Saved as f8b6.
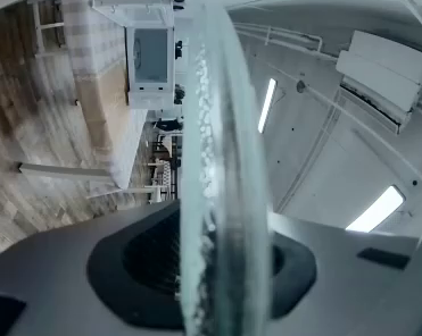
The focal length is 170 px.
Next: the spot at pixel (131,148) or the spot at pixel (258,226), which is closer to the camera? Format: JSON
{"estimate": "spot at pixel (258,226)"}
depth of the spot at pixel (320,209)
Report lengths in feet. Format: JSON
{"estimate_ft": 9.7}
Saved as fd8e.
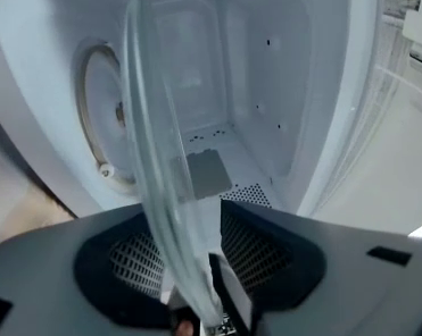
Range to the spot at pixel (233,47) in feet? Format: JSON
{"estimate_ft": 0.8}
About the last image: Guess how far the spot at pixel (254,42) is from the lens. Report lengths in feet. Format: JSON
{"estimate_ft": 0.6}
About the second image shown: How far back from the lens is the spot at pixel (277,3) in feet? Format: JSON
{"estimate_ft": 0.3}
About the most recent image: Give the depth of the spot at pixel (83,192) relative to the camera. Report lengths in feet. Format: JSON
{"estimate_ft": 0.3}
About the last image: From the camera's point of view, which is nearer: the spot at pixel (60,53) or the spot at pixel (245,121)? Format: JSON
{"estimate": "spot at pixel (60,53)"}
